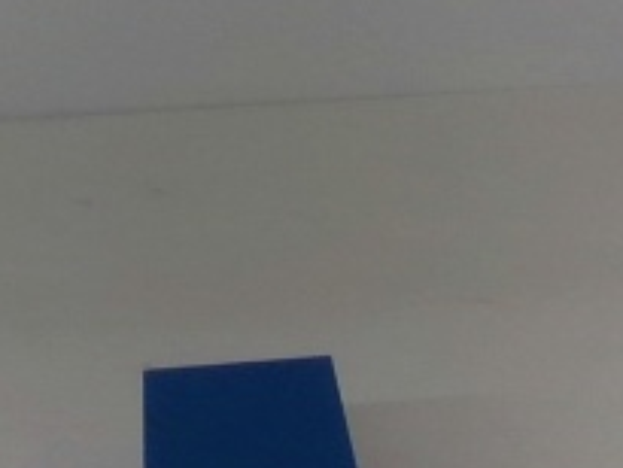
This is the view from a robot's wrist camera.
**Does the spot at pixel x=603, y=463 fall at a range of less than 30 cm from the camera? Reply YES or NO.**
NO

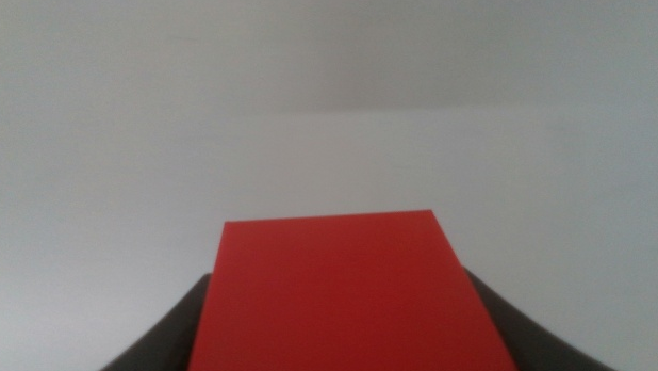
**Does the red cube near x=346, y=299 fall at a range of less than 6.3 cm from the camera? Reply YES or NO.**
NO

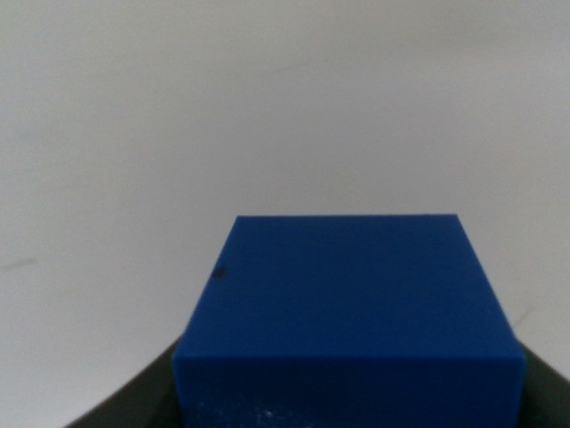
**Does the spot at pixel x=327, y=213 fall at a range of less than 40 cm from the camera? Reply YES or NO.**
YES

